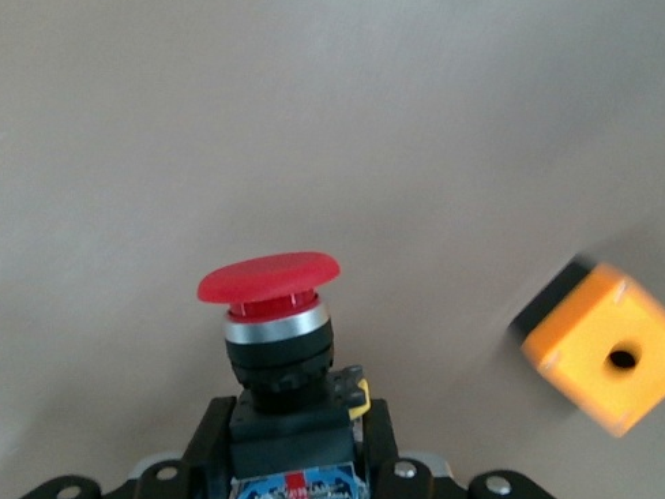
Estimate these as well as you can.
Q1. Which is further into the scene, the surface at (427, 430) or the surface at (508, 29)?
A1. surface at (427, 430)

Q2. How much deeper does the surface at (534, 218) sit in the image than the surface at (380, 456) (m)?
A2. 0.247

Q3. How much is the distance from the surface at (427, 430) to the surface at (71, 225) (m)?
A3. 0.309

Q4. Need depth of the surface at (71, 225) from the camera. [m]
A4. 0.379

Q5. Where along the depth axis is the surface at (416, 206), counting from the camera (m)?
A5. 0.372

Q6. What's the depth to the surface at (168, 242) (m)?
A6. 0.381

